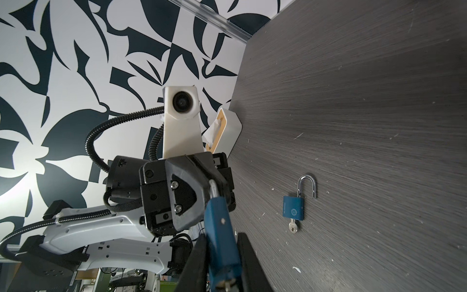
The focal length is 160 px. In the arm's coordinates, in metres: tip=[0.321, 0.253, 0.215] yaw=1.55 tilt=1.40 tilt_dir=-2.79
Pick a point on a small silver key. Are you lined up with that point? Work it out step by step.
Small silver key: pixel (292, 226)
Where the gripper would land if it went straight down: (400, 261)
Error right in the image ≈ -0.116 m
Error up in the image ≈ 0.059 m
Image right, in the arm's axes = (cos(yaw), sin(yaw)) = (cos(1.55), sin(1.55)) = (0.021, 1.000)
Image up, in the arm's axes = (-sin(yaw), cos(yaw)) = (-1.000, 0.021)
Move = error right · image right + error up · image up = -0.116 · (0.021, 1.000) + 0.059 · (-1.000, 0.021) = (-0.061, -0.115) m
Goal = tip + move = (0.321, 0.253) + (-0.061, -0.115) = (0.260, 0.138) m
Length of the move = √((-0.061)² + (-0.115)²) = 0.130 m
Lined up (within 0.02 m)? 0.130 ≥ 0.02, so no
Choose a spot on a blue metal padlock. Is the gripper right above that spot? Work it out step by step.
Blue metal padlock: pixel (292, 206)
Where the gripper would land if it went straight down: (400, 261)
Error right in the image ≈ -0.099 m
Error up in the image ≈ 0.084 m
Image right, in the arm's axes = (cos(yaw), sin(yaw)) = (cos(1.55), sin(1.55)) = (0.021, 1.000)
Image up, in the arm's axes = (-sin(yaw), cos(yaw)) = (-1.000, 0.021)
Move = error right · image right + error up · image up = -0.099 · (0.021, 1.000) + 0.084 · (-1.000, 0.021) = (-0.086, -0.097) m
Goal = tip + move = (0.321, 0.253) + (-0.086, -0.097) = (0.235, 0.156) m
Length of the move = √((-0.086)² + (-0.097)²) = 0.130 m
Lined up (within 0.02 m)? 0.130 ≥ 0.02, so no
